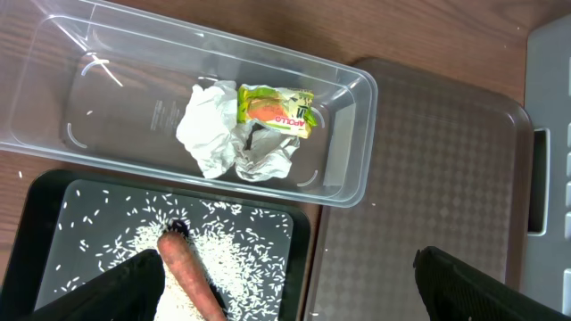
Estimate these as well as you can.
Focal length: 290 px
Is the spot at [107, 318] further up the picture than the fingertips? No.
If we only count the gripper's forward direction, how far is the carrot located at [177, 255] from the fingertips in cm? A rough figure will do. It's 15 cm.
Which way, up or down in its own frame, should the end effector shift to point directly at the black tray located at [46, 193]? It's down in the gripper's frame.
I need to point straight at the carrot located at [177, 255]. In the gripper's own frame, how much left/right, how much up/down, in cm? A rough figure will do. Shift 11 cm to the left and 14 cm down.
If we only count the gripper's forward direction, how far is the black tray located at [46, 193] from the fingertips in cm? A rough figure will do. It's 17 cm.
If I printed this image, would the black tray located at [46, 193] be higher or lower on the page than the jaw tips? In the image, the black tray located at [46, 193] appears higher than the jaw tips.
